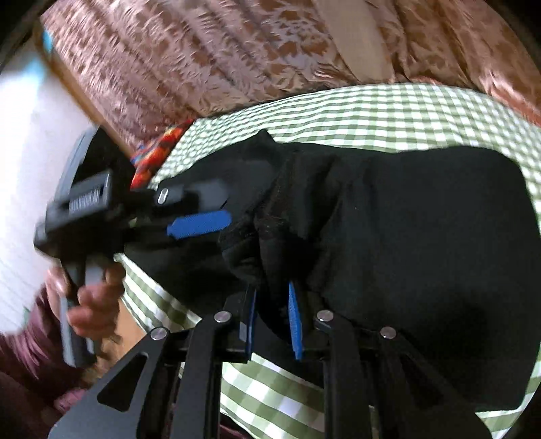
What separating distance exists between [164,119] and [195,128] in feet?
0.776

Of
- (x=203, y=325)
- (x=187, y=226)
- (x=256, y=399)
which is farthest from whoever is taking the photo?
(x=187, y=226)

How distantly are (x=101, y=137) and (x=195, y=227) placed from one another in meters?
0.128

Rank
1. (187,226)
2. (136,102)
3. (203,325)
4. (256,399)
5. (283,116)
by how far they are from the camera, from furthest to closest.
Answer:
(136,102) → (283,116) → (187,226) → (256,399) → (203,325)

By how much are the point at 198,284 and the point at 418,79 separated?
1.711 ft

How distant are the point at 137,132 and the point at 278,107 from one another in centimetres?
77.1

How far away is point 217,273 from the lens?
7.33 inches

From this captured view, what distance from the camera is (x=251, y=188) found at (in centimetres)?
23.1

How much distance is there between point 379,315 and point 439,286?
0.040 meters

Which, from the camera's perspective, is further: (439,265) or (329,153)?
(329,153)

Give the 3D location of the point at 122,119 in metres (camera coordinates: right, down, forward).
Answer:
(-0.691, -0.503, 0.688)

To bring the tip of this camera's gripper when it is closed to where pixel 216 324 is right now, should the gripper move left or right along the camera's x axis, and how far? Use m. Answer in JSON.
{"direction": "left", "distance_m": 0.021}

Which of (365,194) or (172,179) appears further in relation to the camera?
(172,179)

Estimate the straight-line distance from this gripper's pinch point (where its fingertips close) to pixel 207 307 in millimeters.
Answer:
77

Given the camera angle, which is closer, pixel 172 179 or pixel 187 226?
pixel 187 226

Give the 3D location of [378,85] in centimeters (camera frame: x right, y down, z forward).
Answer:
(21.6, -28.2, 30.3)

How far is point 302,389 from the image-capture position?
0.358ft

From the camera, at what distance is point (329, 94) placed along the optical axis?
0.356 meters

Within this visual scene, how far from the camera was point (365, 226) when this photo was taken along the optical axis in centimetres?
12.7

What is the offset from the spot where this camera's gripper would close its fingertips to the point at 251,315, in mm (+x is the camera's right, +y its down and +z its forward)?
(-9, -1, -51)

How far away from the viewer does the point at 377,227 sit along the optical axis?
0.404 feet

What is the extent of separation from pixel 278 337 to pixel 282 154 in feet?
0.610

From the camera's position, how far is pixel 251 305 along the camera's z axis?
83mm

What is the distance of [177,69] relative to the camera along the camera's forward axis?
41.8 centimetres

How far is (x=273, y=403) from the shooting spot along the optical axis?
0.109m

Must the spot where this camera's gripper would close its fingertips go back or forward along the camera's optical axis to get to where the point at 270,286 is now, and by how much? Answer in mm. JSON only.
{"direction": "back", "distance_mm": 22}

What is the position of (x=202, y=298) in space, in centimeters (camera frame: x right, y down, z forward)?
(-6.3, 6.7, 17.7)
